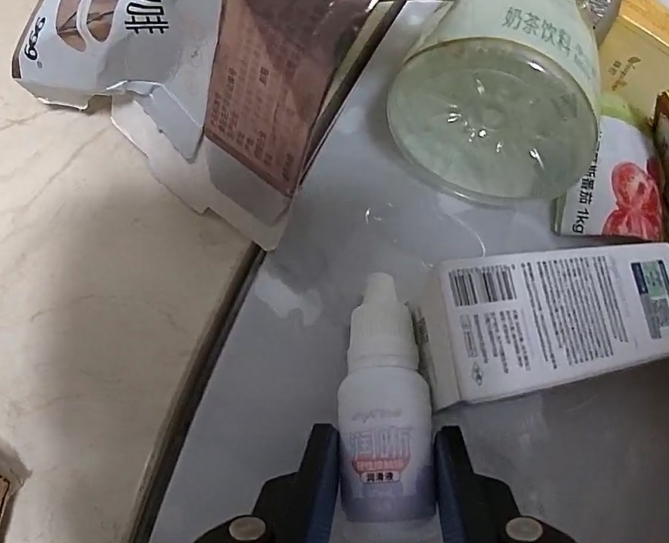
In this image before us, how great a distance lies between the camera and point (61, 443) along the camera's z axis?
11.2 cm

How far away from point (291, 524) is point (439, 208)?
0.108 m

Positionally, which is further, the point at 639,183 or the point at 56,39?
the point at 639,183

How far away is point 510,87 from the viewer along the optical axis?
4.46 inches

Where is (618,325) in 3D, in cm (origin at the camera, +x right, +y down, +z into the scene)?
(7.3, 1.3, 10.8)

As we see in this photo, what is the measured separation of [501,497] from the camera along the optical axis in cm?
8.3

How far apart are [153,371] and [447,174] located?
0.103m

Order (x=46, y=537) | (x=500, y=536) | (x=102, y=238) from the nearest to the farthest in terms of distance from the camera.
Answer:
(x=500, y=536)
(x=46, y=537)
(x=102, y=238)

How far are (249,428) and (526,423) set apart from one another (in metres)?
0.080

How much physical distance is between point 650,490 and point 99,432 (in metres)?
0.175

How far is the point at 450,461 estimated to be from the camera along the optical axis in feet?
0.310

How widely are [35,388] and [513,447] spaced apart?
0.141m

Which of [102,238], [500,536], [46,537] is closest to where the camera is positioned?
[500,536]

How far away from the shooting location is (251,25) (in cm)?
9.6

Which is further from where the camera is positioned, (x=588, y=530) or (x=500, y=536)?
(x=588, y=530)

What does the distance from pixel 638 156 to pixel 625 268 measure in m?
0.056

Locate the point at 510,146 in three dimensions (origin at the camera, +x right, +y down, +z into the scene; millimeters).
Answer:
(48, -36, 125)

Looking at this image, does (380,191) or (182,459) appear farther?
(380,191)

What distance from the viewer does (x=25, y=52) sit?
120 mm

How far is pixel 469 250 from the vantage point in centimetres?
14.8

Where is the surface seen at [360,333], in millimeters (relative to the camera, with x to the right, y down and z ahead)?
(6, 15, 119)

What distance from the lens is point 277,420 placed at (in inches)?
4.83

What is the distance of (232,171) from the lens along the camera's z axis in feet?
0.415
